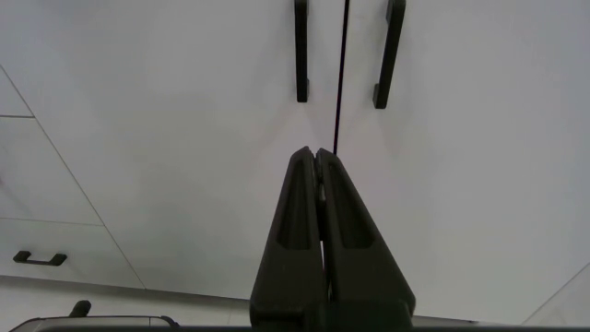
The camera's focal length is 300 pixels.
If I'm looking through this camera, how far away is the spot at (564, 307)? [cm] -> 46.1
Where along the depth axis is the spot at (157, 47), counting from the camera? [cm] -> 29.4
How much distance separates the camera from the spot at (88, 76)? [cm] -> 32.3
